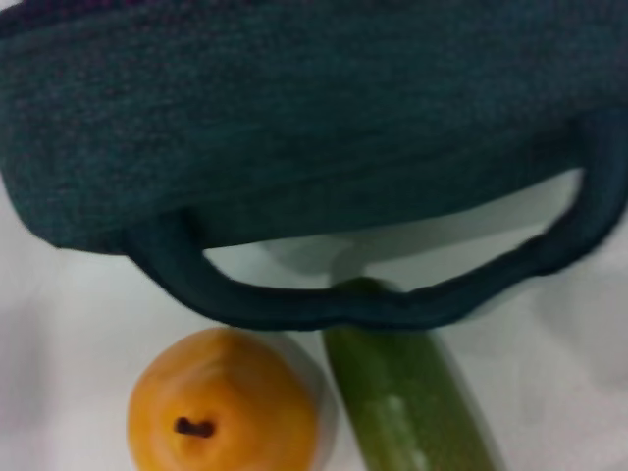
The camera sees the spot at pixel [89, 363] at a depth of 29.6 cm.
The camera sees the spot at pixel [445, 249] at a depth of 27.6 cm.
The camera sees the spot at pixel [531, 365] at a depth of 25.0 cm.
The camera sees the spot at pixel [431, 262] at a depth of 27.5 cm.
